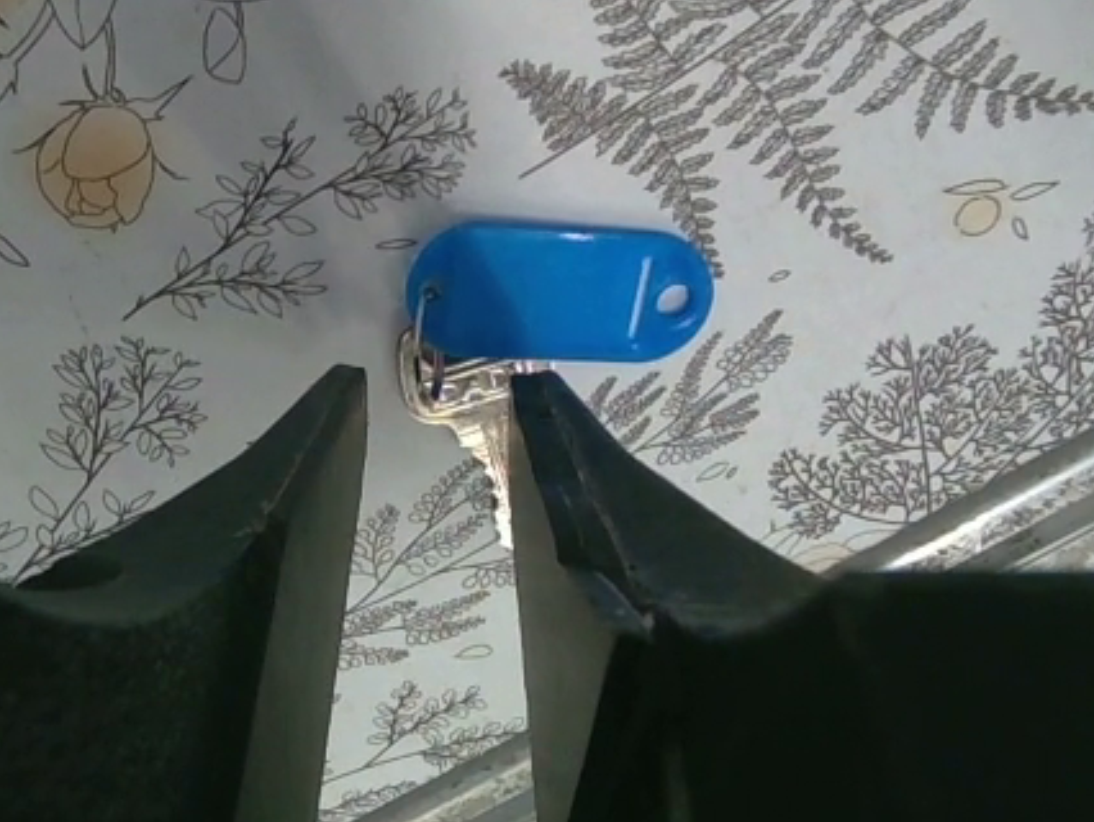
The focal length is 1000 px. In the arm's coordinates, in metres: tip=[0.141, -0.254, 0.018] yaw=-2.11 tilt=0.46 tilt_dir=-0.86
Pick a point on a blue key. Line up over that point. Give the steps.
Blue key: at (514, 291)
Spot straight below the gripper: (422, 361)
Error right in the picture ≈ 0.014 m
Error up in the picture ≈ 0.012 m
Picture right, in the arm's axes = (cos(yaw), sin(yaw)) = (cos(-2.11), sin(-2.11)) = (-0.513, -0.858)
Picture up, in the arm's axes = (-sin(yaw), cos(yaw)) = (0.858, -0.513)
Move = error right × picture right + error up × picture up = 0.014 × (-0.513, -0.858) + 0.012 × (0.858, -0.513) = (0.003, -0.018) m
Goal = tip + move = (0.141, -0.254) + (0.003, -0.018) = (0.144, -0.272) m
Distance to move = √(0.003² + (-0.018)²) = 0.018 m
Lined up before moving (within 0.02 m)? 0.018 < 0.02, so yes
